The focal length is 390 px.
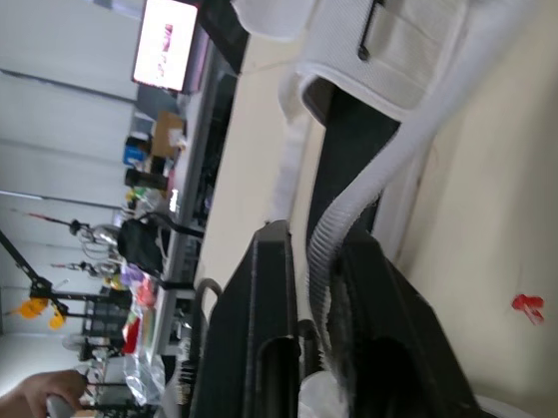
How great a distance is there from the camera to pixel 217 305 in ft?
0.228

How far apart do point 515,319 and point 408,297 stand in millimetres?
115

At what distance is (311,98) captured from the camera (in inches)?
10.00

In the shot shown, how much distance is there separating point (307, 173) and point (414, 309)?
28.0cm

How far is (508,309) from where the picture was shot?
0.156m

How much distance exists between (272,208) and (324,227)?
0.304m

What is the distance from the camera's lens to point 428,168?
0.695 feet

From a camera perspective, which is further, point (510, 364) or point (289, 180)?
point (289, 180)

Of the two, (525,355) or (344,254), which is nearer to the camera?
(344,254)

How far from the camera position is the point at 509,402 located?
0.149 metres

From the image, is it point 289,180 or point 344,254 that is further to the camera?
point 289,180

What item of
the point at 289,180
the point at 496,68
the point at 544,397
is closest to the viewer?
the point at 544,397

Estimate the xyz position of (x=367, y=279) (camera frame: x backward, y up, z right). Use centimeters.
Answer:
(-6.9, -1.3, 1.6)

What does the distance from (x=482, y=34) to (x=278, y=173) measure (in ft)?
0.726

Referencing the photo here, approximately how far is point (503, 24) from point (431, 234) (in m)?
0.105

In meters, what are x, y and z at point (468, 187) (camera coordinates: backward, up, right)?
(-0.186, 0.010, 0.091)

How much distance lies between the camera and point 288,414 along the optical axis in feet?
0.203

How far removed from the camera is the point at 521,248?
15.6cm

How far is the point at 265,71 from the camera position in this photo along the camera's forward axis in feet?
1.658

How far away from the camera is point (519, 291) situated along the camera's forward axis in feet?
0.504

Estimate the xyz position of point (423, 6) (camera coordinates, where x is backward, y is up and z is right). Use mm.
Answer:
(-196, 102, 73)

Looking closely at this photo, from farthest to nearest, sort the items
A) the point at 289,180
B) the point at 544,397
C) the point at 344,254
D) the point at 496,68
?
the point at 289,180
the point at 496,68
the point at 544,397
the point at 344,254

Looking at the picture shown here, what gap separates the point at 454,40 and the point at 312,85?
82 mm
